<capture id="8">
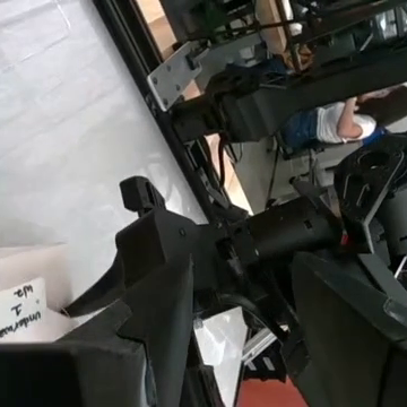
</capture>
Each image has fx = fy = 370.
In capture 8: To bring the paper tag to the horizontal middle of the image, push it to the right.
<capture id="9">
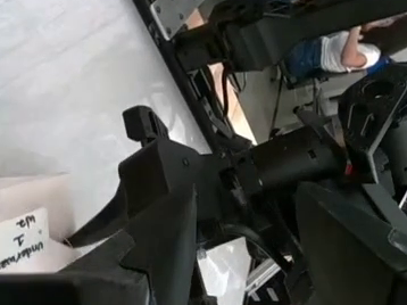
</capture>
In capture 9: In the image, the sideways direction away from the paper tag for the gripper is right.
